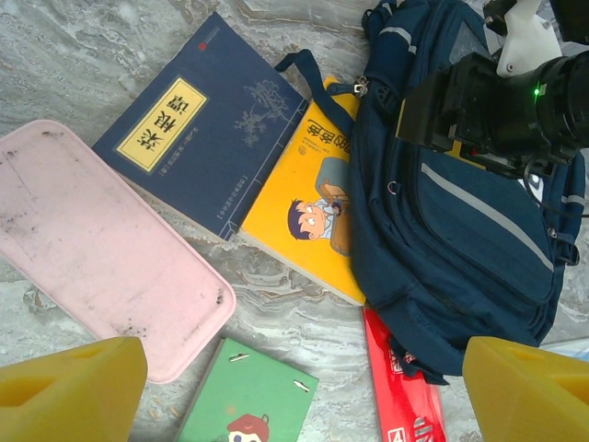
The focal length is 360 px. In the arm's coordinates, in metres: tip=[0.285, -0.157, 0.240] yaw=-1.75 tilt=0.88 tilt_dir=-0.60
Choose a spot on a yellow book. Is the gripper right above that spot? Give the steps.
Yellow book: at (297, 220)
Going straight down, the gripper lands at: (185, 349)
Error right in the picture ≈ 0.093 m
Error up in the picture ≈ 0.115 m
Picture right, in the arm's axes = (cos(yaw), sin(yaw)) = (cos(-1.75), sin(-1.75)) = (-0.178, -0.984)
Picture up, in the arm's axes = (-sin(yaw), cos(yaw)) = (0.984, -0.178)
Move = error right * picture right + error up * picture up = 0.093 * (-0.178, -0.984) + 0.115 * (0.984, -0.178) = (0.097, -0.112) m
Target = tip + move = (0.285, -0.157) + (0.097, -0.112) = (0.382, -0.269) m
Distance to move = sqrt(0.097^2 + (-0.112)^2) = 0.148 m
Lined up (within 0.02 m)? 0.148 >= 0.02, so no
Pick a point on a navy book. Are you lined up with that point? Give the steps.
Navy book: at (201, 140)
Going straight down, the gripper lands at: (185, 349)
Error right in the picture ≈ -0.003 m
Error up in the picture ≈ 0.178 m
Picture right, in the arm's axes = (cos(yaw), sin(yaw)) = (cos(-1.75), sin(-1.75)) = (-0.178, -0.984)
Picture up, in the arm's axes = (-sin(yaw), cos(yaw)) = (0.984, -0.178)
Move = error right * picture right + error up * picture up = -0.003 * (-0.178, -0.984) + 0.178 * (0.984, -0.178) = (0.176, -0.029) m
Target = tip + move = (0.285, -0.157) + (0.176, -0.029) = (0.461, -0.186) m
Distance to move = sqrt(0.176^2 + (-0.029)^2) = 0.178 m
Lined up (within 0.02 m)? 0.178 >= 0.02, so no
